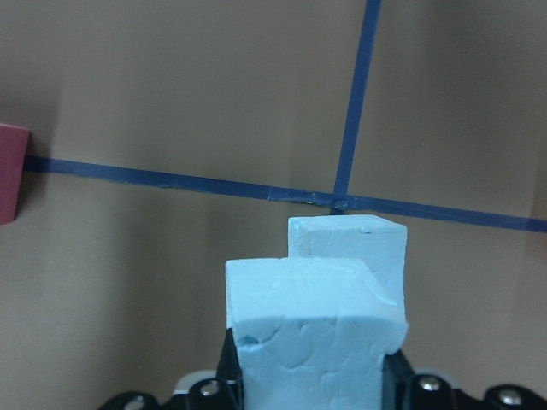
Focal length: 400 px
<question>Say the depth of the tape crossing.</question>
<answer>10.6 inches</answer>
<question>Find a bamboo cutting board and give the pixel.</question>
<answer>No bamboo cutting board in view, so I can't say.</answer>
